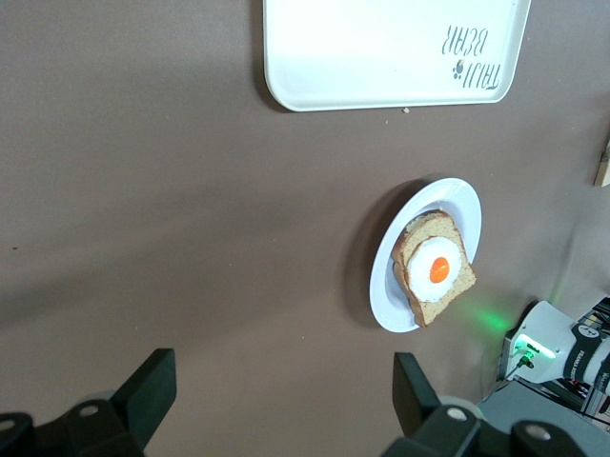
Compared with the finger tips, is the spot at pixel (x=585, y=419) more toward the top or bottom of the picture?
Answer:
The spot at pixel (x=585, y=419) is nearer the bottom of the picture than the finger tips.
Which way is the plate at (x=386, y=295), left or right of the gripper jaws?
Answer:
That's right.
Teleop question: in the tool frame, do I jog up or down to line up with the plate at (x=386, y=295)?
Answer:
Shift down.
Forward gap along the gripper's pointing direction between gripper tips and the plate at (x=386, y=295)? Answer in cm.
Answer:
30cm forward.
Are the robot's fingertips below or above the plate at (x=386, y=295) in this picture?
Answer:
In the picture, the robot's fingertips are below the plate at (x=386, y=295).
